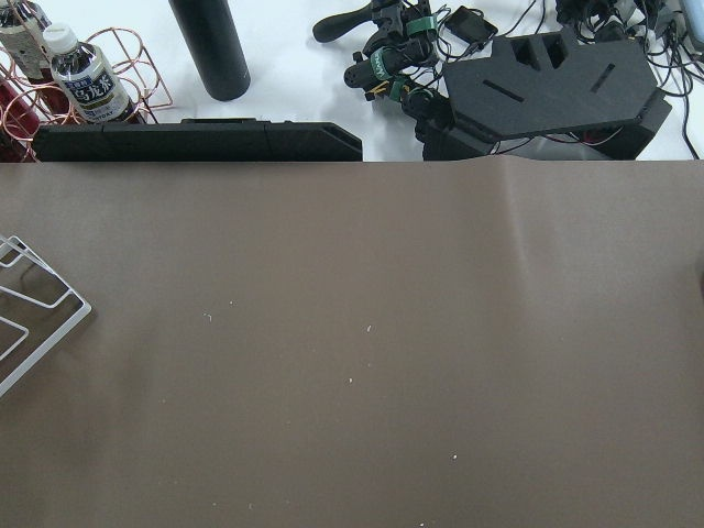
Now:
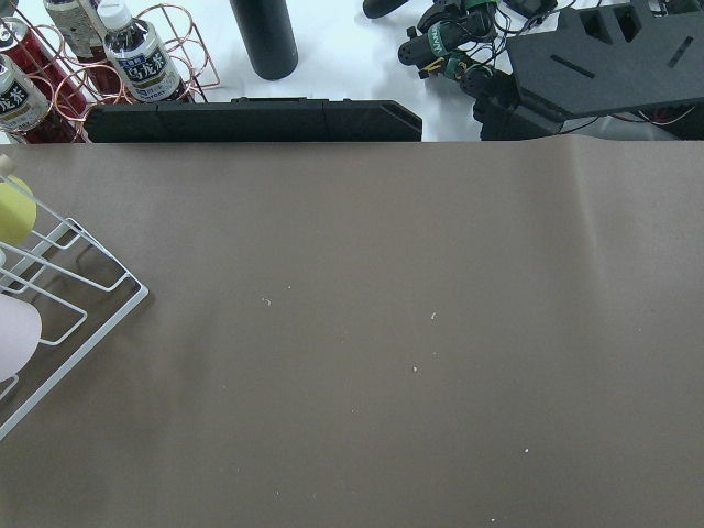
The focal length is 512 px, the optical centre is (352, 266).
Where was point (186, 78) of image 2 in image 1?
[135, 99]
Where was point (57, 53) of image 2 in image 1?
[8, 73]
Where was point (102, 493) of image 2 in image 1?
[39, 509]
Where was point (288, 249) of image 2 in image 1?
[231, 265]
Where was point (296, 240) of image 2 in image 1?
[238, 257]
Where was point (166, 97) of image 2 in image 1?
[115, 117]
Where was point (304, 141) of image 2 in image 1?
[249, 161]
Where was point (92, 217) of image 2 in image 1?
[38, 235]
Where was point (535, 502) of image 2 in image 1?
[462, 507]
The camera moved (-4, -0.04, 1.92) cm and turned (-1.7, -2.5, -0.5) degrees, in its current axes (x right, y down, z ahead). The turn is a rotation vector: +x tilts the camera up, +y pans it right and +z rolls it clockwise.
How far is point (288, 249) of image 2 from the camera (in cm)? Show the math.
Same point in image 1: (231, 265)
Lens distortion: small
Corrected for the turn = (231, 265) rotated by (1.7, 2.5, 0.5) degrees = (254, 249)
Disparity in x = 254 − 288 = -34 px
Pixels from centre = 254 − 352 = -98 px
Depth = (focal length × move right − pixels from centre × move ahead) / disparity = (512 × (-4) − (-98) × 1.92) / (-34) = (-2048 − (-188.16)) / (-34) = -1859.84 / (-34) = 54.7 cm
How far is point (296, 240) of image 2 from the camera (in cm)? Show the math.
Same point in image 1: (238, 257)
Lens distortion: small
Corrected for the turn = (238, 257) rotated by (1.7, 2.5, 0.5) degrees = (261, 241)
Disparity in x = 261 − 296 = -35 px
Pixels from centre = 261 − 352 = -91 px
Depth = (focal length × move right − pixels from centre × move ahead) / disparity = (512 × (-4) − (-91) × 1.92) / (-35) = (-2048 − (-174.72)) / (-35) = -1873.28 / (-35) = 53.5 cm
